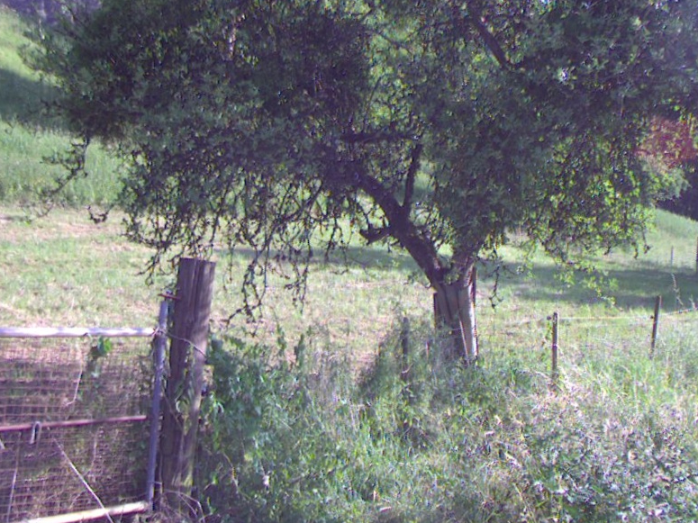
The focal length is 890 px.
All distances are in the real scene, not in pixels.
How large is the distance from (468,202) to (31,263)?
1176 cm

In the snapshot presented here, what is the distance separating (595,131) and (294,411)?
451 cm

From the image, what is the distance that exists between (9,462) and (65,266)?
456 inches

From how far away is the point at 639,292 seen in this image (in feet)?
72.7

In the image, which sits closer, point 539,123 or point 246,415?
point 246,415

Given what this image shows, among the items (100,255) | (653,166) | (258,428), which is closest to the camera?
(258,428)

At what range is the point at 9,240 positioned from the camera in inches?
747

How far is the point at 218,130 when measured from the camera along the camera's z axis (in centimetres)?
841

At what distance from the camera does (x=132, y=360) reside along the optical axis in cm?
547

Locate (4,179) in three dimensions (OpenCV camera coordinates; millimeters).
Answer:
(-10061, -2333, 25385)

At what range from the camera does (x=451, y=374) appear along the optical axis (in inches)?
364

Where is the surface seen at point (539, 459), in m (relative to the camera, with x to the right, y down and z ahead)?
(1.20, 1.22, 5.82)

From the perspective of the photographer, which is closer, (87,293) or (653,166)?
(653,166)

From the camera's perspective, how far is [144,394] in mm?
5618

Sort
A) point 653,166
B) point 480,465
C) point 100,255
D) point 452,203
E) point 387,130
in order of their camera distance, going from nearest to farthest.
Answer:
point 480,465 < point 452,203 < point 387,130 < point 653,166 < point 100,255

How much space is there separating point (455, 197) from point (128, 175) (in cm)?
297

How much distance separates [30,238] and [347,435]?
51.9ft

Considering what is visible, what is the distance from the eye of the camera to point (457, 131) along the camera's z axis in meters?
7.33

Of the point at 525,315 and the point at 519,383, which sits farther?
the point at 525,315

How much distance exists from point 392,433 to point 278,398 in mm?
1204

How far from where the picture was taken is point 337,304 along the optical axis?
1755cm

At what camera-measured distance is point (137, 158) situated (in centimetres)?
883

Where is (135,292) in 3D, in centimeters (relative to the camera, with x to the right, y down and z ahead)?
(-387, 53, 1590)
